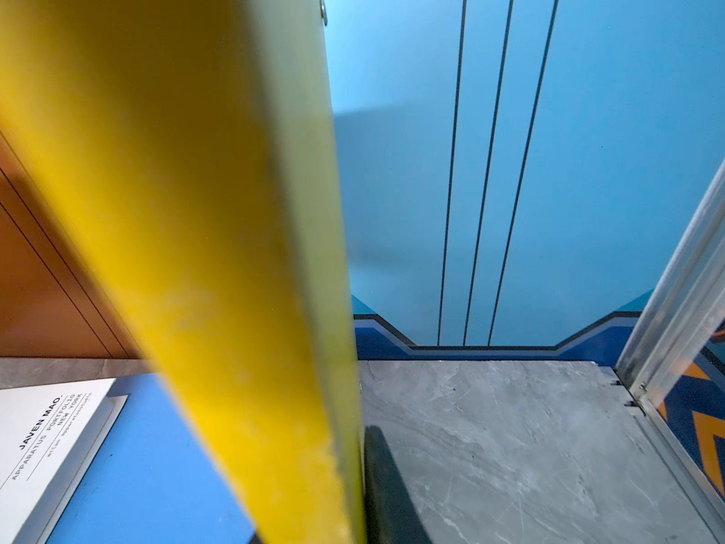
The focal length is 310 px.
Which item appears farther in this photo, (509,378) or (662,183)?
(509,378)

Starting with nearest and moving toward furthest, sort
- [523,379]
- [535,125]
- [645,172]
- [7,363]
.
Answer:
[535,125]
[645,172]
[523,379]
[7,363]

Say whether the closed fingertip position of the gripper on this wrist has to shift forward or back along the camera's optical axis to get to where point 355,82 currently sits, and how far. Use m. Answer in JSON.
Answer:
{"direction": "forward", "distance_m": 0.198}

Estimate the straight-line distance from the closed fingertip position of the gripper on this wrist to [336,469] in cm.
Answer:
4.4

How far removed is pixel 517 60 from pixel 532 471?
0.40 meters

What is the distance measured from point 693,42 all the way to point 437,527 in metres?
0.47

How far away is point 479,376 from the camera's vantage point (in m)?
0.45

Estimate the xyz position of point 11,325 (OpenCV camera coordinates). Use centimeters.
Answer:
(-64.5, 9.3, 51.1)

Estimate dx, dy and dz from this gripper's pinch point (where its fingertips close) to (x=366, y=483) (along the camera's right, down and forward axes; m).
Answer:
(0.009, -0.004, -0.027)

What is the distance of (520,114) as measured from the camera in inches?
11.99

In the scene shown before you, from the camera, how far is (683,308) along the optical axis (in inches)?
14.98

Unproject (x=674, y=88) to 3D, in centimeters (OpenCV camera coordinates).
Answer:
(27.4, -15.2, 29.0)

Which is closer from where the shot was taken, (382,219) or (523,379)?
(382,219)

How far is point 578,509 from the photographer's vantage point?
0.33m

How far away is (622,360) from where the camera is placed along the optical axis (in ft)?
1.54

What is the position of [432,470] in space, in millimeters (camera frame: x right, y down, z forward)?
(79, 213, 364)

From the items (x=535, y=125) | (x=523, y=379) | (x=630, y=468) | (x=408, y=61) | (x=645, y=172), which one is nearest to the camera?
(x=408, y=61)

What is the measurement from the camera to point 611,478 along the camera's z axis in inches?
13.91

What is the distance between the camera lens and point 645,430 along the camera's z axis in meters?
0.39

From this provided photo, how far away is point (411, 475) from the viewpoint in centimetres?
36.0

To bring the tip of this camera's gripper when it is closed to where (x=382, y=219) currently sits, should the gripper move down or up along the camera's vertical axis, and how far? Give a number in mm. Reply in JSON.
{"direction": "up", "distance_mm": 108}

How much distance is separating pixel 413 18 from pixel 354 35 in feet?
0.17

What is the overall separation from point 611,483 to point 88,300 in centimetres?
74.3

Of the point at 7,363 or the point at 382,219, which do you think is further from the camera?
the point at 7,363

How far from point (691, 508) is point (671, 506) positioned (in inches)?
0.64

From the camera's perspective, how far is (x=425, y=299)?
0.44 metres

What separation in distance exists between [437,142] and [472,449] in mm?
333
